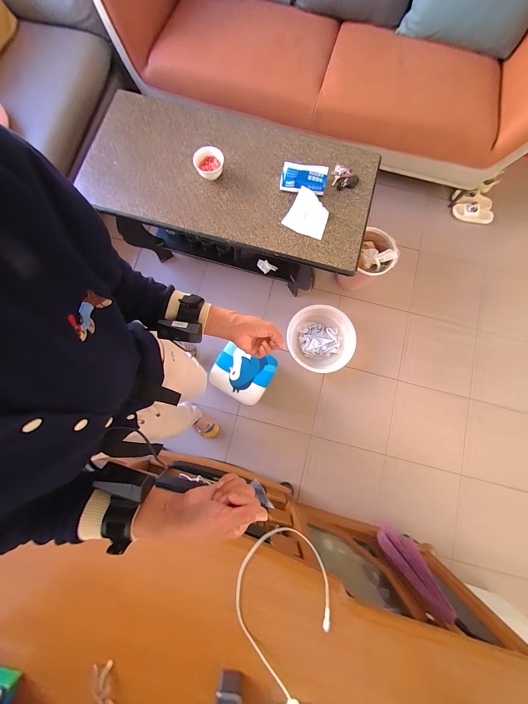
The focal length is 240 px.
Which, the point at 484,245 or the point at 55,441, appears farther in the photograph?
the point at 484,245

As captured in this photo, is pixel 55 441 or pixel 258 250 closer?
pixel 55 441

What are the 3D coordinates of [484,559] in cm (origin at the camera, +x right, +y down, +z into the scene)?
(104.4, 98.2, 115.4)

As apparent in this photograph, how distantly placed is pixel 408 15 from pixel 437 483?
7.747ft

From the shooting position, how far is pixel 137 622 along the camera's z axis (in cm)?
59.5

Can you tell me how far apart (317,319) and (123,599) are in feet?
4.082

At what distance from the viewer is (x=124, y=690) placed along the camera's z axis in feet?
1.878

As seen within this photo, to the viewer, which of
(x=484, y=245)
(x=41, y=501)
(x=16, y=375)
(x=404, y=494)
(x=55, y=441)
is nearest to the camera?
(x=16, y=375)

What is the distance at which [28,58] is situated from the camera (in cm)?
116.0

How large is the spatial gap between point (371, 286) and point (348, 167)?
61.2 centimetres

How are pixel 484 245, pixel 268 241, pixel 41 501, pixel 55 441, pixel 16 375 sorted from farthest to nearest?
pixel 484 245 > pixel 268 241 > pixel 41 501 > pixel 55 441 > pixel 16 375

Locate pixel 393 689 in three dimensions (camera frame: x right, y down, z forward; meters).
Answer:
(0.309, 0.808, 0.583)

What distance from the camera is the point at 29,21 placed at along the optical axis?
3.634 ft

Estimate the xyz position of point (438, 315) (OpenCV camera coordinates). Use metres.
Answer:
(0.997, -0.207, 1.391)

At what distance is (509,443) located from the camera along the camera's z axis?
1.260 m

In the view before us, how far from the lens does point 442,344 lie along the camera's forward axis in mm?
1355

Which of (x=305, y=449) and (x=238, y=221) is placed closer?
(x=238, y=221)

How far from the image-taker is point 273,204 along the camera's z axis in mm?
963

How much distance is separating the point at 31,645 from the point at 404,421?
1512 millimetres

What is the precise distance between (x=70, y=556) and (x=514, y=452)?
1897mm

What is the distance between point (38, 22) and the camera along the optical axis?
110.6cm

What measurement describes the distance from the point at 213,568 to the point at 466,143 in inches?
76.45

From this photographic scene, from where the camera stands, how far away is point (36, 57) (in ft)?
3.810
